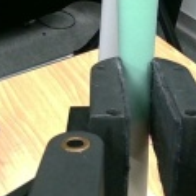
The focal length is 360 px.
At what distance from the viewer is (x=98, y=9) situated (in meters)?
2.084

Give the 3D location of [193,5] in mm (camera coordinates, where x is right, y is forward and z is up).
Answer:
(526, 1898, 507)

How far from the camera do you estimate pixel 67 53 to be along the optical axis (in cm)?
174.1

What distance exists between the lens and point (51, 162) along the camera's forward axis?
0.066 m

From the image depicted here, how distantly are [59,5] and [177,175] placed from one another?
1899 millimetres

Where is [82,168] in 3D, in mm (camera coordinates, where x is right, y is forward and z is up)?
(-3, 64, -12)

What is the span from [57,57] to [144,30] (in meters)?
1.636

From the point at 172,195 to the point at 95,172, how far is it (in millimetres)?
28

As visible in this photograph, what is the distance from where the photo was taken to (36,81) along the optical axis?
0.617 meters

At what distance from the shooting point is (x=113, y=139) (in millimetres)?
78

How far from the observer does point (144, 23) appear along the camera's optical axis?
3.62 inches

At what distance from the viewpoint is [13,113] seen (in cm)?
55.7

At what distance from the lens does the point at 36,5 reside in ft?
5.910

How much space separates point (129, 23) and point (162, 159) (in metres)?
0.036

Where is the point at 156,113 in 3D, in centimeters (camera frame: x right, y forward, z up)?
(1.6, 9.6, -0.4)

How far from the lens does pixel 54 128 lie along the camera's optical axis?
0.537 m

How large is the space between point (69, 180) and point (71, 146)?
0.012 m
